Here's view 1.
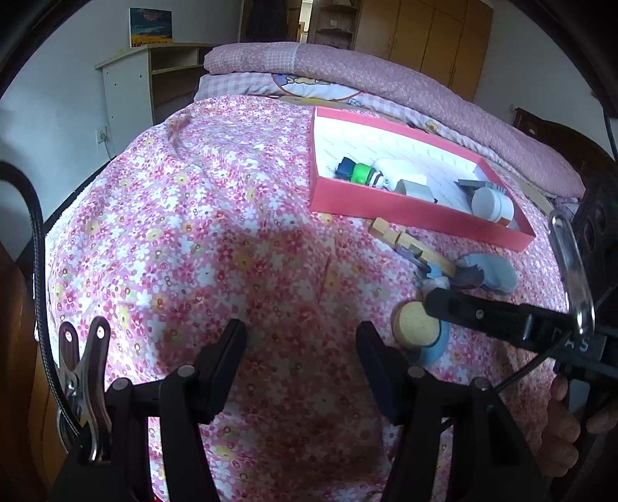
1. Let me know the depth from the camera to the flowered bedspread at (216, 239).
0.144 m
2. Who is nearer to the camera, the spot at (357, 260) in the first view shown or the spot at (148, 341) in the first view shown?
The spot at (148, 341) in the first view shown
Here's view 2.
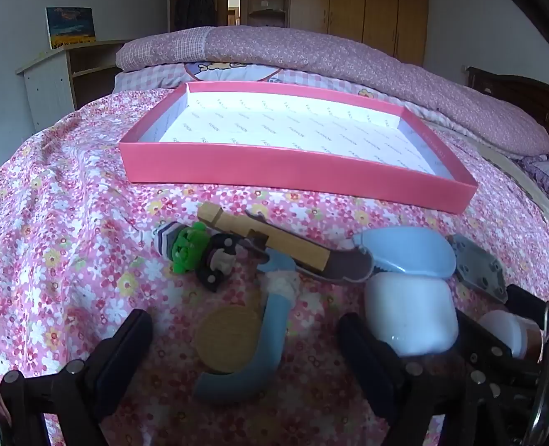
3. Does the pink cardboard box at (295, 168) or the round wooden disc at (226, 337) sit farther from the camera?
The pink cardboard box
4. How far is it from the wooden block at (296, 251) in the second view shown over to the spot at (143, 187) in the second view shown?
0.117 m
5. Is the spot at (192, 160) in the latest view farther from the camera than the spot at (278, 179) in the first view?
No
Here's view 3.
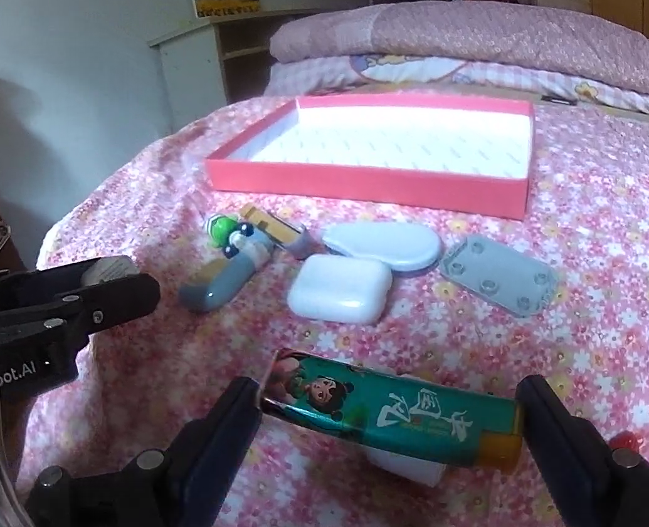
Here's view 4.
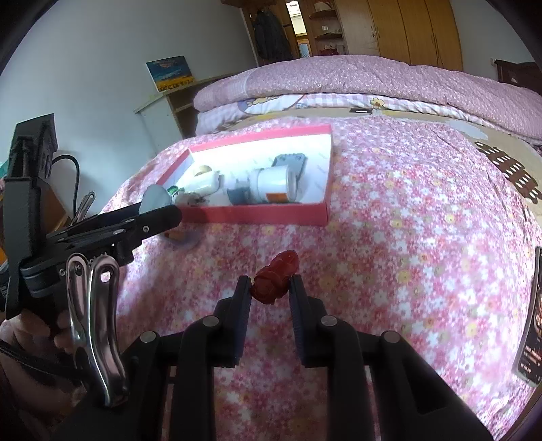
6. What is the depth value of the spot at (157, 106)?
1.117 m
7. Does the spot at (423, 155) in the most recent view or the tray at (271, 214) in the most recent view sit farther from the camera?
The spot at (423, 155) in the most recent view
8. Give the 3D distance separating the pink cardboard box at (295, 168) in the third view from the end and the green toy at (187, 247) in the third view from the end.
0.083 m
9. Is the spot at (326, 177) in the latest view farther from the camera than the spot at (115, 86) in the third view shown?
No
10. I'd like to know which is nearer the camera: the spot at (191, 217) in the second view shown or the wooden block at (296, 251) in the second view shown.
The wooden block at (296, 251) in the second view shown
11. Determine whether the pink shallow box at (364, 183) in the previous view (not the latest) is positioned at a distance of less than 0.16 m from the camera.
No
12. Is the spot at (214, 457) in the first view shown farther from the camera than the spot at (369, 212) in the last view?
No
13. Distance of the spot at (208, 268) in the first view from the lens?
0.134 m
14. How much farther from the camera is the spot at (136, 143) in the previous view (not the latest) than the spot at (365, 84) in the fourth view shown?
0.928 m
